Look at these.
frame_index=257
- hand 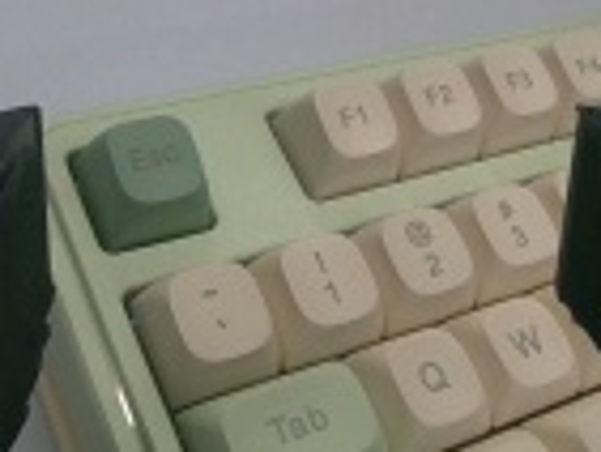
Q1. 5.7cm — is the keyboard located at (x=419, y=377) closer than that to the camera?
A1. no

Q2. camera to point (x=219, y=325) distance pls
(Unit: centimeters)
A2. 13.3cm

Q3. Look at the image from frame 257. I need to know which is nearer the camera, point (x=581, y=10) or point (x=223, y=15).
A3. point (x=223, y=15)

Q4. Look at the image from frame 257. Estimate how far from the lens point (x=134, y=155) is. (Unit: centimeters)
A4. 14.2cm

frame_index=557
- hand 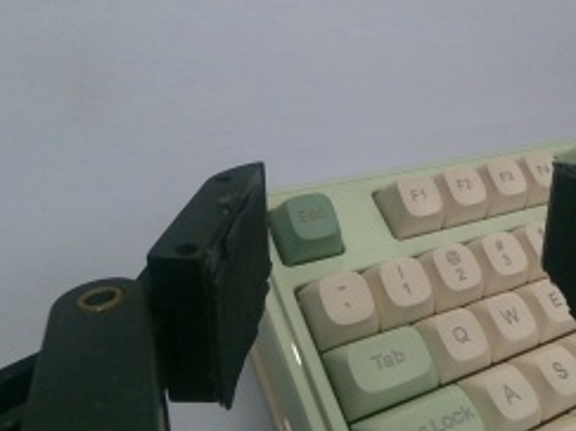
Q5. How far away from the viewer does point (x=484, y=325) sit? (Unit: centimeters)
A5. 14.4cm

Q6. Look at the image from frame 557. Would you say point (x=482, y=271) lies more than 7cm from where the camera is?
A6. yes

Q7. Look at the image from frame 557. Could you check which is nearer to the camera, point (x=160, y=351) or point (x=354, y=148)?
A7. point (x=160, y=351)

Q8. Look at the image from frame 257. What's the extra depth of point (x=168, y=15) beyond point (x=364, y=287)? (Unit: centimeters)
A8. 7.6cm

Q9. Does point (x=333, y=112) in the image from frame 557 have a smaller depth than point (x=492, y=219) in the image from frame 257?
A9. no

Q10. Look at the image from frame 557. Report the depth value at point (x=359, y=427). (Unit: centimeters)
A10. 12.4cm

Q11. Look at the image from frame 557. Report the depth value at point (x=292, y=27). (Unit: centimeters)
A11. 28.9cm

